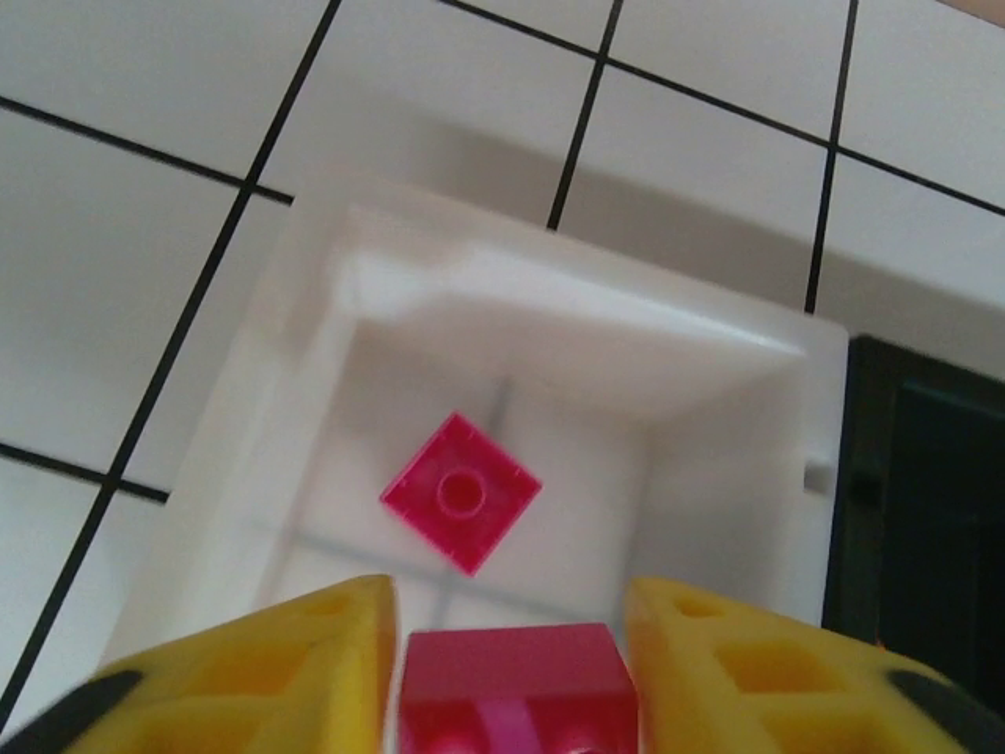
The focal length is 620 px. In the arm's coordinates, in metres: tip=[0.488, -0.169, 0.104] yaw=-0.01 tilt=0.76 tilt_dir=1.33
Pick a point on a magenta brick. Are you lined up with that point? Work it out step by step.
Magenta brick: at (511, 684)
Going straight down, the gripper lands at: (440, 583)
Offset right in the image ≈ -0.001 m
Offset up in the image ≈ -0.010 m
Image right, in the arm's axes = (cos(yaw), sin(yaw)) = (cos(-0.01), sin(-0.01)) = (1.000, -0.010)
Image up, in the arm's axes = (-sin(yaw), cos(yaw)) = (0.010, 1.000)
Move = offset right × image right + offset up × image up = -0.001 × (1.000, -0.010) + (-0.010) × (0.010, 1.000) = (-0.001, -0.010) m
Goal = tip + move = (0.488, -0.169) + (-0.001, -0.010) = (0.487, -0.179) m
Distance to move = √((-0.001)² + (-0.010)²) = 0.010 m
Lined up (within 0.02 m)? 0.010 < 0.02, so yes
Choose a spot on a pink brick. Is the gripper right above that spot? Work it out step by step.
Pink brick: at (460, 490)
Going straight down, the gripper lands at: (440, 583)
Offset right in the image ≈ 0.002 m
Offset up in the image ≈ 0.024 m
Image right, in the arm's axes = (cos(yaw), sin(yaw)) = (cos(-0.01), sin(-0.01)) = (1.000, -0.010)
Image up, in the arm's axes = (-sin(yaw), cos(yaw)) = (0.010, 1.000)
Move = offset right × image right + offset up × image up = 0.002 × (1.000, -0.010) + 0.024 × (0.010, 1.000) = (0.002, 0.024) m
Goal = tip + move = (0.488, -0.169) + (0.002, 0.024) = (0.490, -0.145) m
Distance to move = √(0.002² + 0.024²) = 0.024 m
Lined up (within 0.02 m)? 0.024 ≥ 0.02, so no
